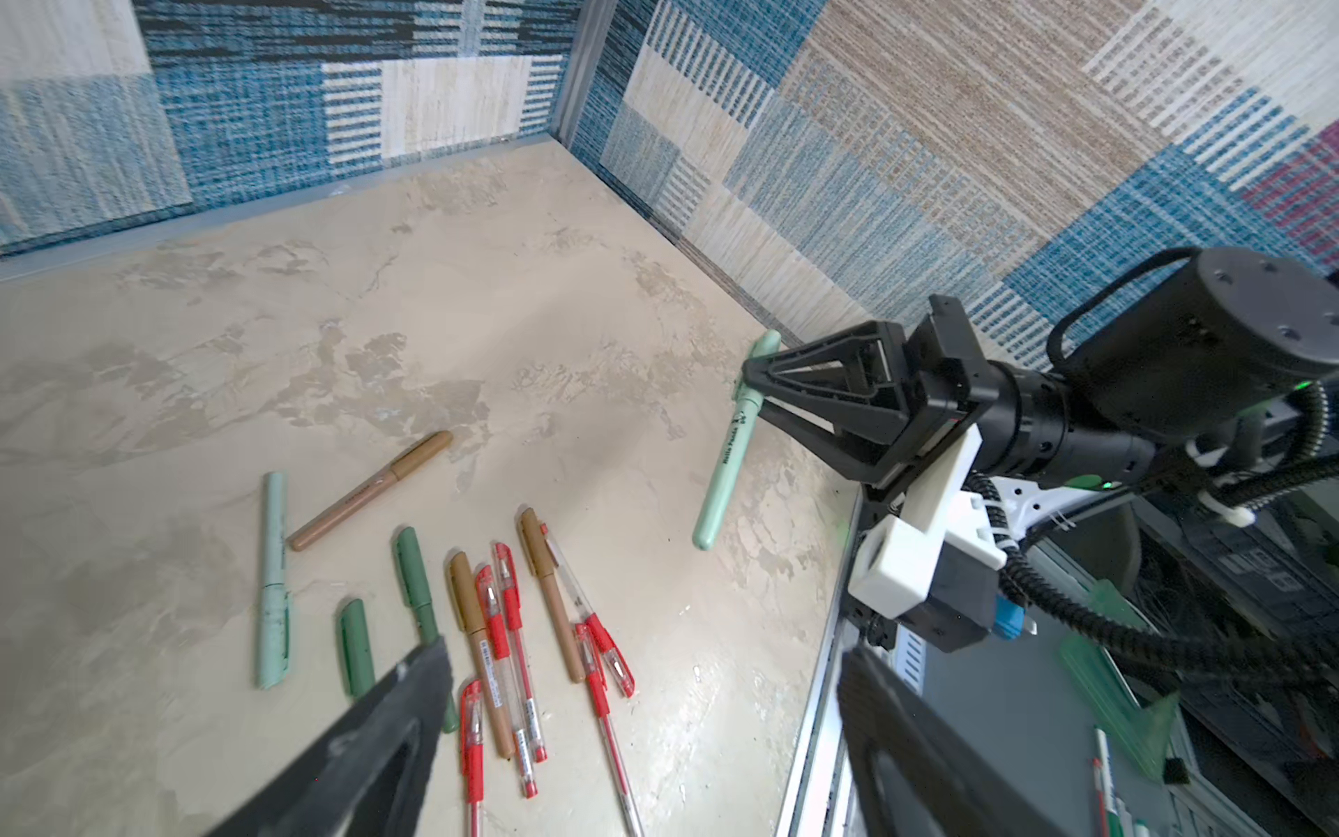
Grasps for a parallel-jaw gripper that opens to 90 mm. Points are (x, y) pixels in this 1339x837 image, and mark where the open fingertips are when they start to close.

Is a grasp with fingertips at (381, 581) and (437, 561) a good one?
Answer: Yes

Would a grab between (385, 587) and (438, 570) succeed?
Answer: Yes

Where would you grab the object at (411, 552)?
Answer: [[386, 589], [437, 570]]

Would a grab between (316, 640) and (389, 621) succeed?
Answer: Yes

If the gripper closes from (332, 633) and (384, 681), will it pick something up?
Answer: No

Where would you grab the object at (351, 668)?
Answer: [[322, 656], [387, 633]]

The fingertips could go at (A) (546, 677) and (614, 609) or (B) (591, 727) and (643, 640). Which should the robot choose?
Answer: A

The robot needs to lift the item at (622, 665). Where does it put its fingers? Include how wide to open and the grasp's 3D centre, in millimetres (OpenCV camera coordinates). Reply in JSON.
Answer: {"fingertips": [[539, 633], [575, 605]], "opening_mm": 37, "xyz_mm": [-71, 167, 390]}

